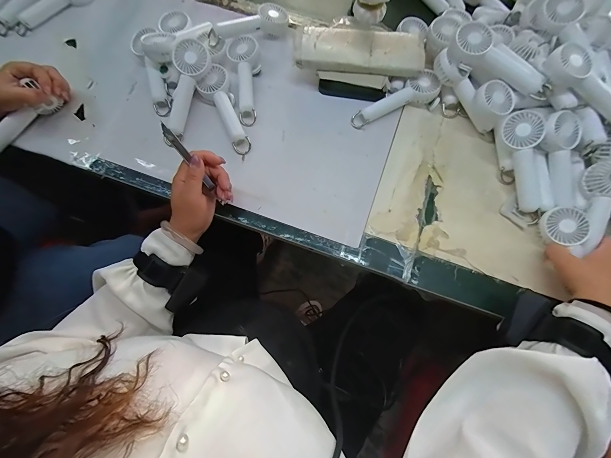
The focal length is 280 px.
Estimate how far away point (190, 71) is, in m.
0.455
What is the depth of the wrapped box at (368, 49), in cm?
47.8
